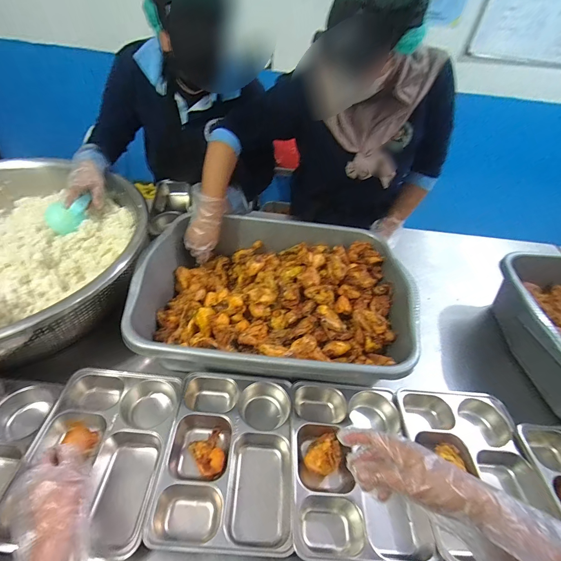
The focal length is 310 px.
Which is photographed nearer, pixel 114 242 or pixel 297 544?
pixel 297 544

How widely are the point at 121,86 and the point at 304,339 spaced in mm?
872

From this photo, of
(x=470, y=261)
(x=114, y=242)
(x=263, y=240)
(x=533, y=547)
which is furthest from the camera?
(x=470, y=261)

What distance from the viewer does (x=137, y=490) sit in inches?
20.14

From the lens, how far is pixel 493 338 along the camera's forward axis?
895 mm

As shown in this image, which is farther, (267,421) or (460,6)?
(460,6)

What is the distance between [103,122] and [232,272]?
1.984 ft

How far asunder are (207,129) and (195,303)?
1.820 feet

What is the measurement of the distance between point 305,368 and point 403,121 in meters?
0.655

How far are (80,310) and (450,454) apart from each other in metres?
0.769

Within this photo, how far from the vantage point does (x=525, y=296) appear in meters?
0.731

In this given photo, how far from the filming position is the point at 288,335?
2.181ft

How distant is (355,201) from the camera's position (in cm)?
100.0

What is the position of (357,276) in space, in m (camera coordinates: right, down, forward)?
(0.180, -0.007, 0.737)

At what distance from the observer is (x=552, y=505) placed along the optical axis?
0.532m

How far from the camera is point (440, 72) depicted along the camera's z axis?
2.534 feet

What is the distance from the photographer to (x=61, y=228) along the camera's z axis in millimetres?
758

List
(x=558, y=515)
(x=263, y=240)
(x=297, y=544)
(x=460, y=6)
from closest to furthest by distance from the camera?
1. (x=297, y=544)
2. (x=558, y=515)
3. (x=263, y=240)
4. (x=460, y=6)

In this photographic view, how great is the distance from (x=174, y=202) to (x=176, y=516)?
0.908 metres

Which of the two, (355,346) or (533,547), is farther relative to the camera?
(355,346)

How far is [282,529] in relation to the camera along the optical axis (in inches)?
18.10

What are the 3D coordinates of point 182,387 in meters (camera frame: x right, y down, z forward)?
(-0.194, 0.213, 0.593)

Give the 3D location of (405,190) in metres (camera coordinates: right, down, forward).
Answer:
(0.391, -0.282, 1.009)
